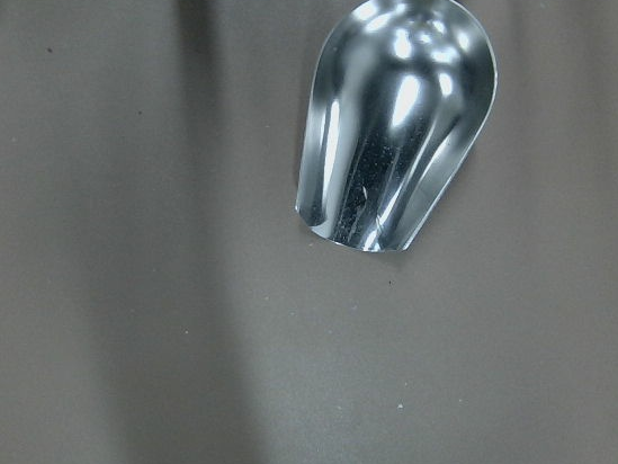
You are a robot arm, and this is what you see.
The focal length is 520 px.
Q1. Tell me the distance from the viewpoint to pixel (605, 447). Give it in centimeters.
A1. ~34.2 cm

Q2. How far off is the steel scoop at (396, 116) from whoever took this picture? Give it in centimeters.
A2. ~29.3 cm

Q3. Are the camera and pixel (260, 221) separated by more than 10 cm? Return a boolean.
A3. True

